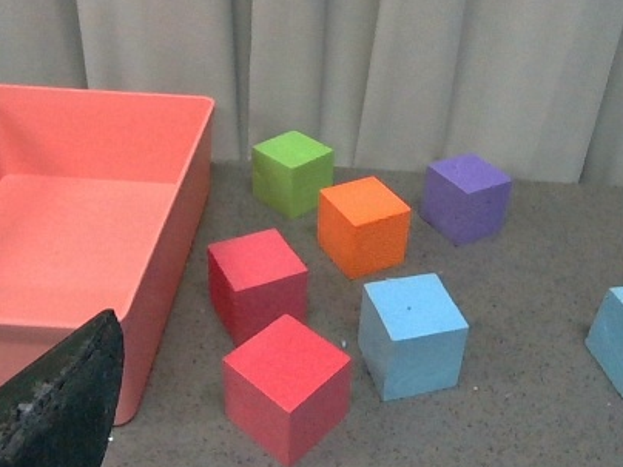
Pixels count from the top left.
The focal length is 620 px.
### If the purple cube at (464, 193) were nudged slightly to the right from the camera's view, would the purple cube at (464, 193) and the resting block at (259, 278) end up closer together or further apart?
further apart

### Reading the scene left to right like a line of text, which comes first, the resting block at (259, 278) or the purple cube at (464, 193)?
the resting block

